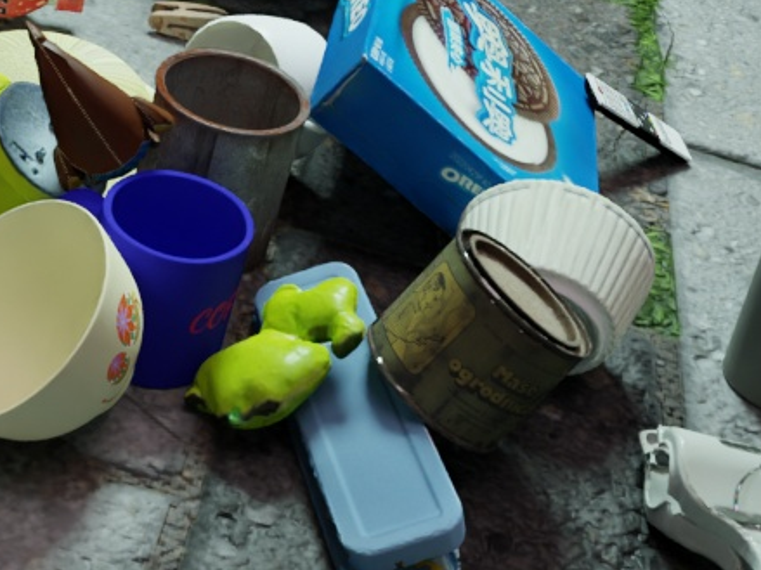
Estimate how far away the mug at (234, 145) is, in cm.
93.5
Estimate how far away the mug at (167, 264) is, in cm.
83.8
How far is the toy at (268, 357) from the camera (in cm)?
81.4
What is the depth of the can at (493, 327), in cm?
81.3
